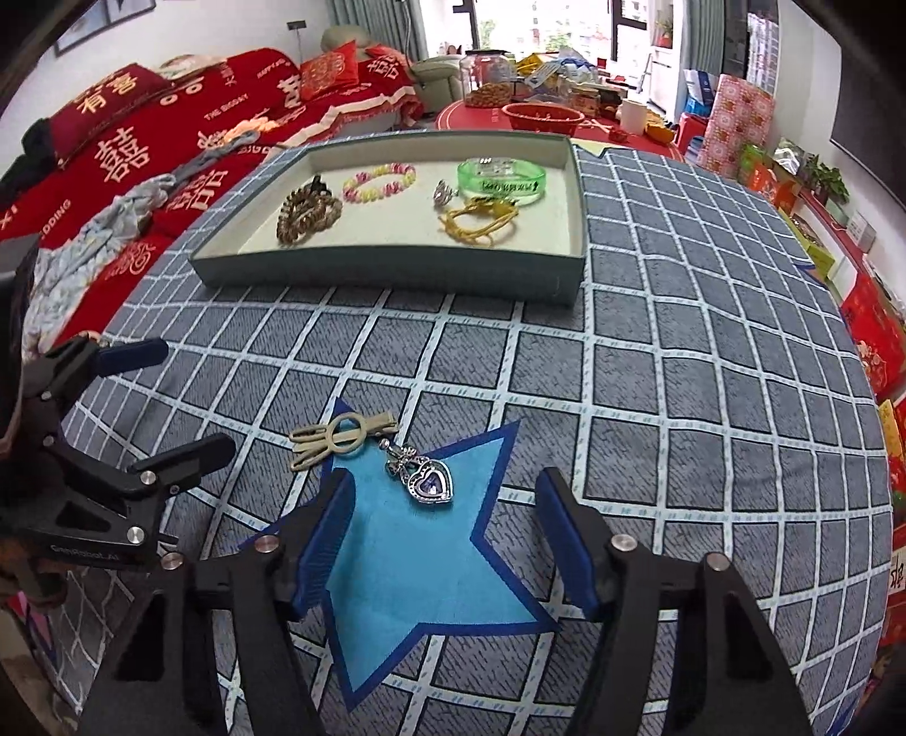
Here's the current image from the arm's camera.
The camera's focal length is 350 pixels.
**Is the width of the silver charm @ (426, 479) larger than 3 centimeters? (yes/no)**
no

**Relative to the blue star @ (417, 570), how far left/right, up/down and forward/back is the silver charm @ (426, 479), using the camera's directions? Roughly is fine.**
0 centimeters to the right, 3 centimeters up and 2 centimeters forward

